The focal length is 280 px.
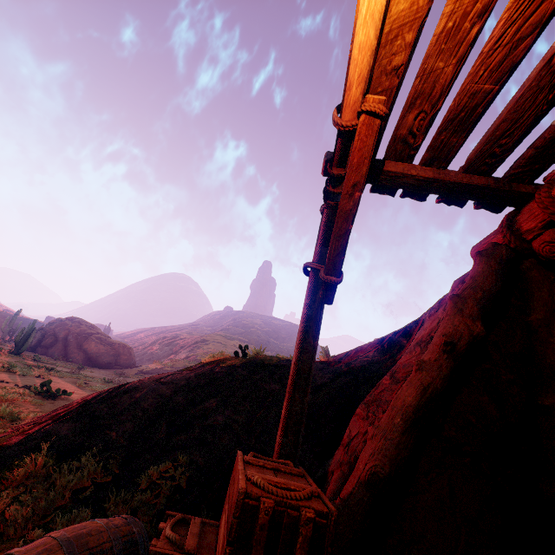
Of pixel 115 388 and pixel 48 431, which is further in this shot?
pixel 115 388

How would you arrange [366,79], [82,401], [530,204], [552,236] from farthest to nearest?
1. [82,401]
2. [530,204]
3. [552,236]
4. [366,79]

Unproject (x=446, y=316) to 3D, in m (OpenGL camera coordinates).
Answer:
(1.96, -0.46, -3.23)

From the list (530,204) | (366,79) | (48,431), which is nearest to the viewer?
(366,79)

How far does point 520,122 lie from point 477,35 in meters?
0.94

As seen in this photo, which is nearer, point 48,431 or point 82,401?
point 48,431

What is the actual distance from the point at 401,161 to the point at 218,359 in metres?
5.91

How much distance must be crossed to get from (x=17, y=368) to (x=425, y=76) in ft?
70.1

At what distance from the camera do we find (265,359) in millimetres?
6312

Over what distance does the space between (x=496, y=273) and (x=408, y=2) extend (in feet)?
9.33

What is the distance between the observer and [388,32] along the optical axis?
7.27ft

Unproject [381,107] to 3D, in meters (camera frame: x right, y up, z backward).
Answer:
(0.91, 1.48, -2.42)

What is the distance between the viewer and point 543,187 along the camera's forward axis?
2.87m

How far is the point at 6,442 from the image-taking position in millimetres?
4680

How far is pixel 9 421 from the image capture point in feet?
19.9

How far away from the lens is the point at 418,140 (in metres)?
2.98

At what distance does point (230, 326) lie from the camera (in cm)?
7362

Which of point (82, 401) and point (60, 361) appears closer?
point (82, 401)

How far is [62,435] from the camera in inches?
180

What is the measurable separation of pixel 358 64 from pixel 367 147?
0.66 m

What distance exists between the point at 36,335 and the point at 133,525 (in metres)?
38.8

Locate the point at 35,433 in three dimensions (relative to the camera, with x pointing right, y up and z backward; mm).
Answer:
(-4128, -2651, -4727)

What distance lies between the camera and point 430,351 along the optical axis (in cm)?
303
